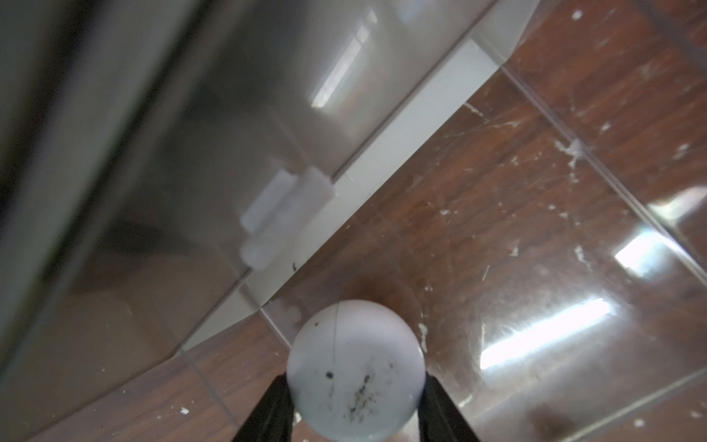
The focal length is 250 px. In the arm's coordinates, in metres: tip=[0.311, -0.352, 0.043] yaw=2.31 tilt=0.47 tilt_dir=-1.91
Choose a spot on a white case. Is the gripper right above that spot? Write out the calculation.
White case: pixel (355, 369)
Where the gripper would land: (353, 377)
Error right in the picture ~ 0.004 m
Error up in the picture ~ 0.011 m
Picture right, in the arm's axes = (cos(yaw), sin(yaw)) = (cos(2.31), sin(2.31)) = (-0.674, 0.739)
Picture up, in the arm's axes = (-sin(yaw), cos(yaw)) = (-0.739, -0.674)
Move = error right * picture right + error up * picture up = 0.004 * (-0.674, 0.739) + 0.011 * (-0.739, -0.674) = (-0.011, -0.004) m
Goal = tip + move = (0.311, -0.352) + (-0.011, -0.004) = (0.300, -0.356) m
Distance to move = sqrt((-0.011)**2 + (-0.004)**2) = 0.012 m
Lined up (within 0.02 m)? 0.012 < 0.02, so yes
